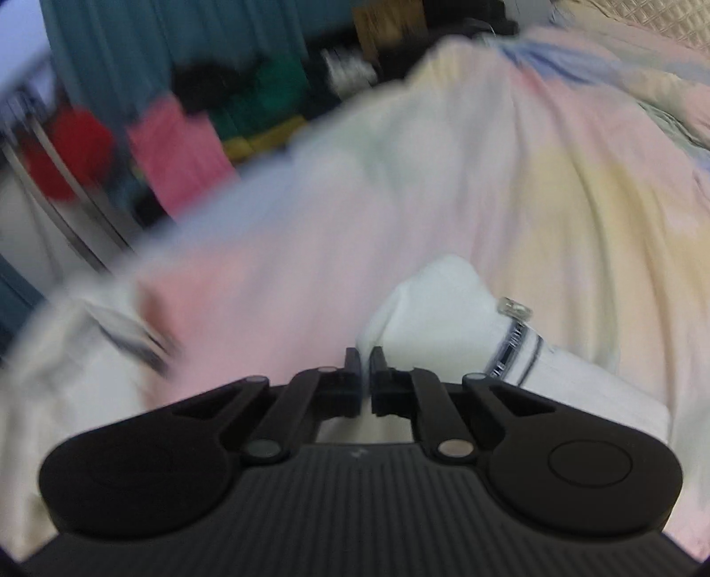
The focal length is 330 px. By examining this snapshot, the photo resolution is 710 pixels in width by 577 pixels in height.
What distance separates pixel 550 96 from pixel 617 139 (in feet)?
0.42

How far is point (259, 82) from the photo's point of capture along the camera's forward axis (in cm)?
88.3

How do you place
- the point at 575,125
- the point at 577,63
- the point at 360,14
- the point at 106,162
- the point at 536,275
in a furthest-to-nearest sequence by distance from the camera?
the point at 360,14, the point at 106,162, the point at 577,63, the point at 575,125, the point at 536,275

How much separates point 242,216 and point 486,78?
431mm

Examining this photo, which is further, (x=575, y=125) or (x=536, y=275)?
(x=575, y=125)

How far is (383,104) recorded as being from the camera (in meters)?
0.44

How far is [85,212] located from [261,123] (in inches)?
24.82

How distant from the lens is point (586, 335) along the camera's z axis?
0.20 m

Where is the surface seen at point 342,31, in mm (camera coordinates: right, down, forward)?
(-93, -1113, 1150)

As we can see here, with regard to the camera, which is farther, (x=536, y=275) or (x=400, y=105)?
(x=400, y=105)

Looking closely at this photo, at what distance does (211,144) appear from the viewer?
0.84 meters

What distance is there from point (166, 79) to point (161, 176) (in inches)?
18.10

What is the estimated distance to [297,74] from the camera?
2.865 feet

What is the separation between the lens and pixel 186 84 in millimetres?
923

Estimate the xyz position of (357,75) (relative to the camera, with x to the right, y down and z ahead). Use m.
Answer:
(-0.021, -0.734, 1.003)

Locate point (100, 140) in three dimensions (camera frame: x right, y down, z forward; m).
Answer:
(-0.817, -0.442, 0.707)

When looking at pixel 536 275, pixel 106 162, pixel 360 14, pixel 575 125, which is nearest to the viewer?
pixel 536 275

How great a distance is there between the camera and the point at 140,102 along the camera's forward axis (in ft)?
2.95

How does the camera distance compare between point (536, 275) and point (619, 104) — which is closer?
point (536, 275)

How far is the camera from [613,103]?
37.7cm

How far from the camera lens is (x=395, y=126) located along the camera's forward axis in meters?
0.39

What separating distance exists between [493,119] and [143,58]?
1.25 meters

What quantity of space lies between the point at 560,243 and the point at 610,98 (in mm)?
418
